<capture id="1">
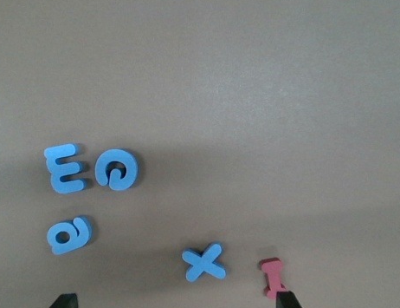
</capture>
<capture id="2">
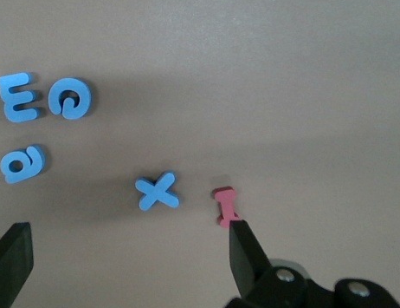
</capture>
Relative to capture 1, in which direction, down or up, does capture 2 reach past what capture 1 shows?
down
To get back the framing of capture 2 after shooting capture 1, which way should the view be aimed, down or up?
down
